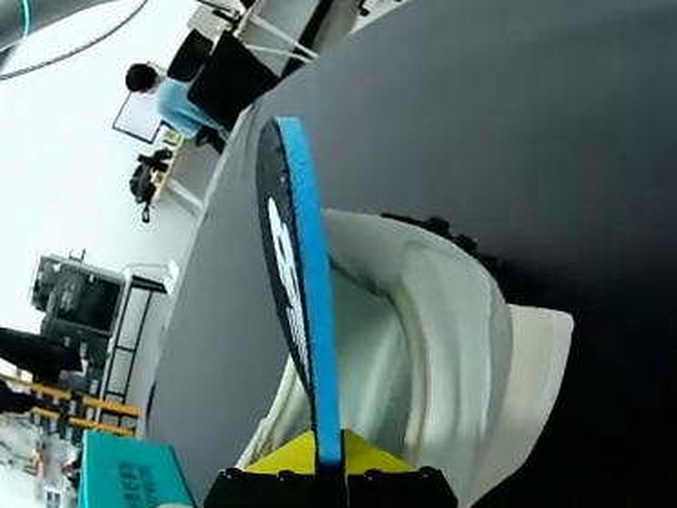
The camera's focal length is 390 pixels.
<question>Is the spot at pixel column 117, row 323 at less than 120 cm from the camera?</question>
<answer>nope</answer>
<question>how far is the spot at pixel column 426, row 392 from the spot at pixel column 537, row 224 in real life
Answer in cm.</question>
<answer>Estimated: 11.3 cm.</answer>
<question>Give me the direct distance from the spot at pixel column 550, row 126 to the spot at pixel column 650, row 166. Answer in cm.</question>
<answer>roughly 6.7 cm</answer>
<question>Note to self: check how much farther the spot at pixel column 361, row 46 is from the camera than the spot at pixel column 550, row 126. Answer in cm.</question>
<answer>Depth difference is 25.4 cm.</answer>
<question>How far away from the viewer does the spot at pixel column 537, row 224 sit in cm?</question>
<answer>The depth is 17.7 cm.</answer>
